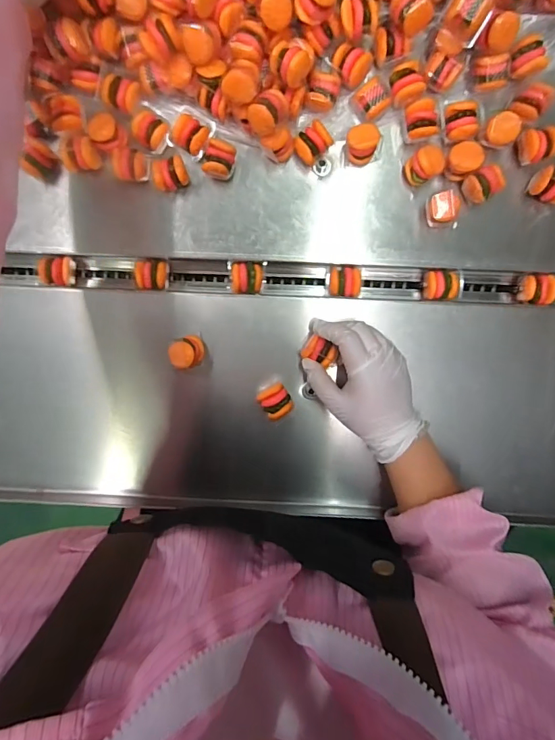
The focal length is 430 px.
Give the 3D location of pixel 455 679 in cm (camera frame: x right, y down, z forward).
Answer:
(9.8, 17.0, 23.9)

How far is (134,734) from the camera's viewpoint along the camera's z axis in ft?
0.516

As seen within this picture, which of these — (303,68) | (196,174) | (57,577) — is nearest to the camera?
(57,577)

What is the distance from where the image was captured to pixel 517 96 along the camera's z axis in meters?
0.399

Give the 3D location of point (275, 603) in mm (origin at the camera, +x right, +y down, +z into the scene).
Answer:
(-1, 130, 241)

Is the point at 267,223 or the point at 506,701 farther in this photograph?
the point at 267,223

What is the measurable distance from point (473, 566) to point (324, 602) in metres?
0.182

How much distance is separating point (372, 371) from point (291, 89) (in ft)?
0.896

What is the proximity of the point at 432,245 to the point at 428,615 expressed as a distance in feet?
1.099

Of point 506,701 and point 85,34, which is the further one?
point 85,34

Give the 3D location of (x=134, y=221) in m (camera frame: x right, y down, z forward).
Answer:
(-0.150, -0.156, 0.440)

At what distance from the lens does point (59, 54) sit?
373 millimetres

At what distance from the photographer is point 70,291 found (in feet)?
1.432

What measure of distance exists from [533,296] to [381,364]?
0.187 meters

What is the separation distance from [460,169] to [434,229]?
58mm

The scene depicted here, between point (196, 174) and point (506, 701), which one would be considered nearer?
point (506, 701)

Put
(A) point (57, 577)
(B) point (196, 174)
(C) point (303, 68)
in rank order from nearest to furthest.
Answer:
(A) point (57, 577) → (C) point (303, 68) → (B) point (196, 174)

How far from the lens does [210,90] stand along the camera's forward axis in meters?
0.391

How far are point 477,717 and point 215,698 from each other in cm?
14.6

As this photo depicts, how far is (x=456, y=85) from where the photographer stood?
1.356 feet

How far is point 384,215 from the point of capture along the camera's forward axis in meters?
0.442

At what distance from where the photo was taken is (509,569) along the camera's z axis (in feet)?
1.256

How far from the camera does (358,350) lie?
1.282ft
